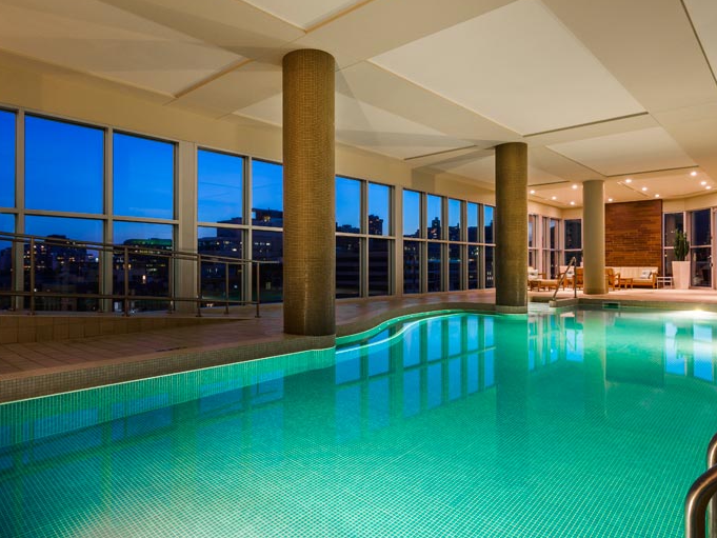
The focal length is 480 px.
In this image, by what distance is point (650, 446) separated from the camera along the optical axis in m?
2.93

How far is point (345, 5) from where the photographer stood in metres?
4.40

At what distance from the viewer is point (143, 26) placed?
472 cm

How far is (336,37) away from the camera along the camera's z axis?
16.2 ft

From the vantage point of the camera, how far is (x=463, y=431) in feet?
10.5

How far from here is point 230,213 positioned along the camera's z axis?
27.3ft

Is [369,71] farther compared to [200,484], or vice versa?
[369,71]

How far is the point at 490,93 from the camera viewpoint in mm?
6675

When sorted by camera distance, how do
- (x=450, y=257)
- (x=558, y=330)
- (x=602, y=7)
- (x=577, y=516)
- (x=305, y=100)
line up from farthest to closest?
(x=450, y=257), (x=558, y=330), (x=305, y=100), (x=602, y=7), (x=577, y=516)

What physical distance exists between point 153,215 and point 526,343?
5749 mm

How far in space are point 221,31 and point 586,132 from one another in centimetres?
655

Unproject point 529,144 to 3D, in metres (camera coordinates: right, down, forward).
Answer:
(3.30, -2.42, 9.51)

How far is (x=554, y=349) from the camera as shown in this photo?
6.19 metres

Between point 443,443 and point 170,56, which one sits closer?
point 443,443

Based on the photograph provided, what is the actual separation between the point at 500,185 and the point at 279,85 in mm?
5037

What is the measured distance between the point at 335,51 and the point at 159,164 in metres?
3.71

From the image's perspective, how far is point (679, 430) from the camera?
3.21 m

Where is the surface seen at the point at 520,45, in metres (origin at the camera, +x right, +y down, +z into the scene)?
(1.72, -2.39, 5.21)

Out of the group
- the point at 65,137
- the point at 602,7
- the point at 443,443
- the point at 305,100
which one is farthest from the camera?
the point at 65,137

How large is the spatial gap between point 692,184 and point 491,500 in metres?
15.2

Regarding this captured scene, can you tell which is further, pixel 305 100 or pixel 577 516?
pixel 305 100

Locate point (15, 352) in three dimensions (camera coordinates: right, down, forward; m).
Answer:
(-3.27, 0.79, 4.48)

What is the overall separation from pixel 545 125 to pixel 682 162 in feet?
16.4
